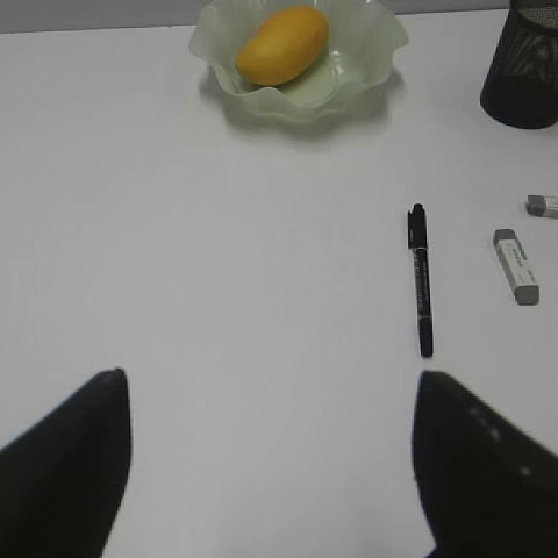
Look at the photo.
<question>what's the side-to-side gap from the fingers to the grey-and-white eraser at <510, 255>
Give it in inches. Roughly is fine. Number only. Positive means right.</question>
<answer>7</answer>
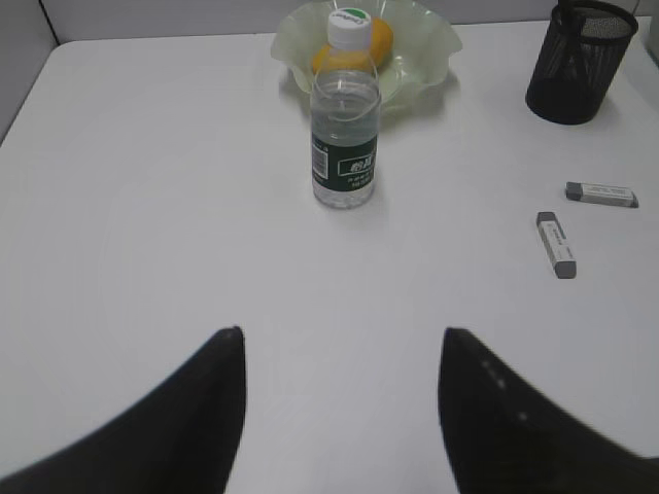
<question>what's the side-to-side gap from the fingers to the grey-and-white eraser at <552, 234>
Give it in inches. Roughly is fine. Number only. Use signs: + is right.</question>
<answer>7</answer>
